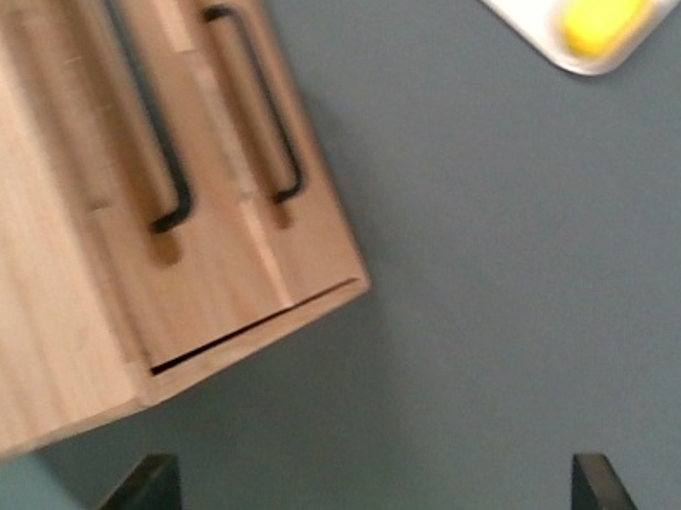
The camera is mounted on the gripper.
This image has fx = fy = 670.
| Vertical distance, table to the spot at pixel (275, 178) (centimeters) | 11.5 |
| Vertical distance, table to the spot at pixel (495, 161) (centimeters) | 0.0 |
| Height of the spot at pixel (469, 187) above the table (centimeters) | 0.0 |
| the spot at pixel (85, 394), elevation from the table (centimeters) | 33.7 |
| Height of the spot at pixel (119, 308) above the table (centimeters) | 32.6 |
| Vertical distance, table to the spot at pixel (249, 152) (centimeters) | 13.8 |
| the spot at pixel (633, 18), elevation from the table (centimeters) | 3.1 |
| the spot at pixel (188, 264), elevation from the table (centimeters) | 25.8 |
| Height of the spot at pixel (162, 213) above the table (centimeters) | 26.5 |
